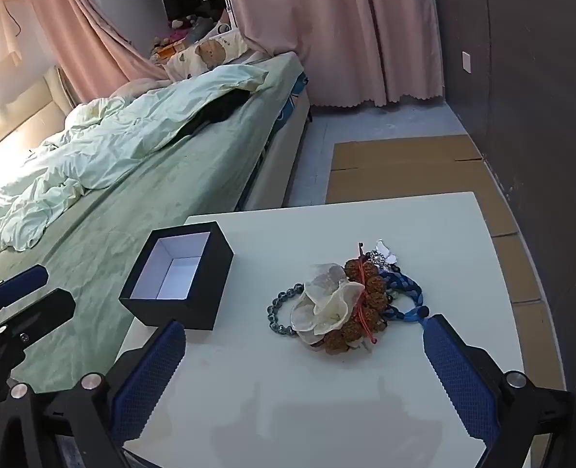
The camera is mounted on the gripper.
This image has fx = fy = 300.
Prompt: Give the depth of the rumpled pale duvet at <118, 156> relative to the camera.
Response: 76.3 cm.

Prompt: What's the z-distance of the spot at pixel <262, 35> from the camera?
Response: 131.3 cm.

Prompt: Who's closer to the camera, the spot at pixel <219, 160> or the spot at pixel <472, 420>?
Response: The spot at pixel <472, 420>.

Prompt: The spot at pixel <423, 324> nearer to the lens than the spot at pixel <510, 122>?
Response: Yes.

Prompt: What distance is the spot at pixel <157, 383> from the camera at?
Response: 8.0 cm.

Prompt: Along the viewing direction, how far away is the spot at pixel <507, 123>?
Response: 75.0 cm.

